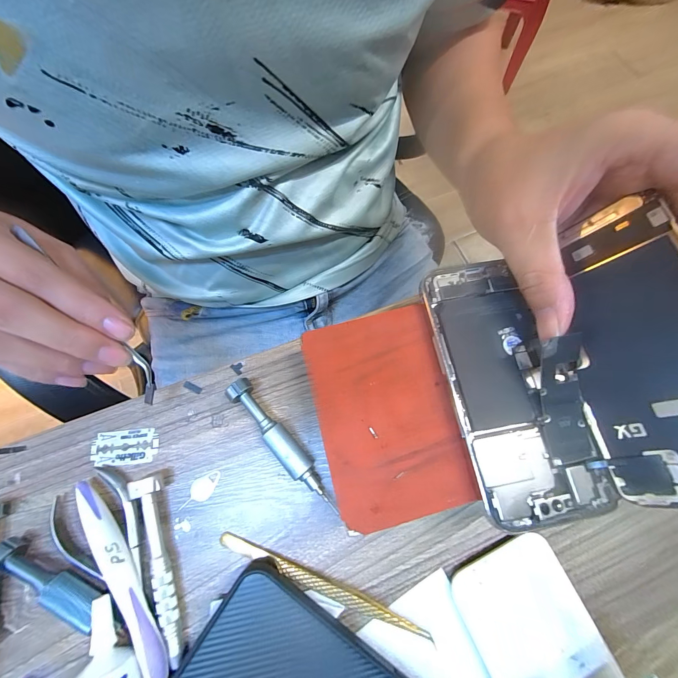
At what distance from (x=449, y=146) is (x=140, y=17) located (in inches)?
8.49

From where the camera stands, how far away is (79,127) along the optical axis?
0.591 feet

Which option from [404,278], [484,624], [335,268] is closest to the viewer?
[484,624]

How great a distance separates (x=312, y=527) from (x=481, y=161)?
262mm

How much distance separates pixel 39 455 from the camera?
0.203m

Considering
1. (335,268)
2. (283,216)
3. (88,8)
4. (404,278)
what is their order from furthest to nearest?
(404,278)
(335,268)
(283,216)
(88,8)

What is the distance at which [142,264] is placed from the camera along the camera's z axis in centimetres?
31.3

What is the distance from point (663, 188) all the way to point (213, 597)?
319mm

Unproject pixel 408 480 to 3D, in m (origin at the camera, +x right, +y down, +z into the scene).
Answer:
(0.037, 0.075, 0.166)

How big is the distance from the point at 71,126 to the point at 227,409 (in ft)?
0.624

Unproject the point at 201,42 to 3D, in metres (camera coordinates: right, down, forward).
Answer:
(-0.073, -0.158, 0.166)

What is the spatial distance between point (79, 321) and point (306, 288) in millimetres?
202

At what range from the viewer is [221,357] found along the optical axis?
0.367 meters

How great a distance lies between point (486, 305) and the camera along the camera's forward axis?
19.0cm

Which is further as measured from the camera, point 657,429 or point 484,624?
point 484,624

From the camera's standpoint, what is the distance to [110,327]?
0.179m

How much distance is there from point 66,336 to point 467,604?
0.268 m

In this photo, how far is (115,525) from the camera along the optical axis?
7.22 inches

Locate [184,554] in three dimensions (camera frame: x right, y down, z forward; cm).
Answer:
(-9.4, 13.1, 19.0)

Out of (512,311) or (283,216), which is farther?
(283,216)

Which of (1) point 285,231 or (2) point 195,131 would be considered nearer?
(2) point 195,131

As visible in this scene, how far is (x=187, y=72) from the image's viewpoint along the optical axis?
0.176 metres

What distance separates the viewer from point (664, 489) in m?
0.143
